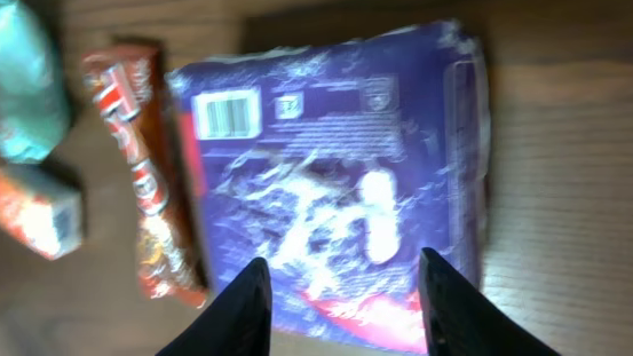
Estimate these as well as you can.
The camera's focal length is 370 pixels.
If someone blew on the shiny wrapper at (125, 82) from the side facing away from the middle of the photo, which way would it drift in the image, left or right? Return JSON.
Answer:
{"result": "right"}
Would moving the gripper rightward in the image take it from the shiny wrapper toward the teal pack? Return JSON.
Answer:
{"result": "no"}
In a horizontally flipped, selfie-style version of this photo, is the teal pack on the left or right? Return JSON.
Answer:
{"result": "right"}
